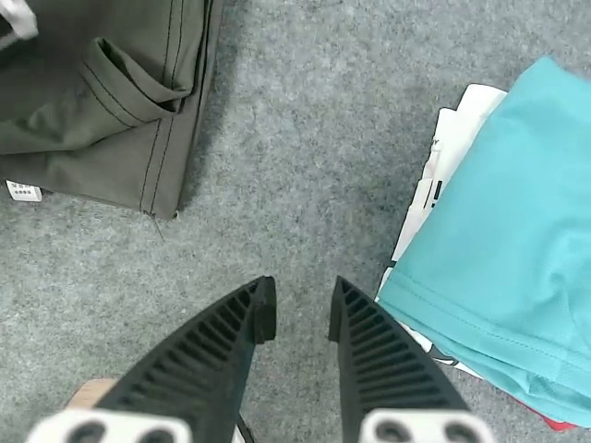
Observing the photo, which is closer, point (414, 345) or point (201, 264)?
point (414, 345)

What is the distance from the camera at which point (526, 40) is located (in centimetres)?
28.6

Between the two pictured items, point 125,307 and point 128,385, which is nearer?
point 128,385

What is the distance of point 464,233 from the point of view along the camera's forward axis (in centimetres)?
22.7

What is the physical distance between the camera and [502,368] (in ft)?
0.73

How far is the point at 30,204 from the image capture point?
0.24 m

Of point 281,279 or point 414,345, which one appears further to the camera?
point 281,279

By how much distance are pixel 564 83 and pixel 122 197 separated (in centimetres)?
25.2

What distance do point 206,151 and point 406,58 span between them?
14.2 cm

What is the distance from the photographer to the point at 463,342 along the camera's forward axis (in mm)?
227

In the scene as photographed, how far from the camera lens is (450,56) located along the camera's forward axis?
27.6cm

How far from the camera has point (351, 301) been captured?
12.7 centimetres

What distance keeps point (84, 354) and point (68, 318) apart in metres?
0.02

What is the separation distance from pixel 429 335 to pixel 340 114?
0.14 meters

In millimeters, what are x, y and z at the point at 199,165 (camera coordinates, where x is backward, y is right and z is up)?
(-250, -56, 31)

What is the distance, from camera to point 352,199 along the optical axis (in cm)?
26.5

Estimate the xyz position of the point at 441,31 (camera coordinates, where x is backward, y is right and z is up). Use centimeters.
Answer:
(-27.6, 9.8, 12.2)
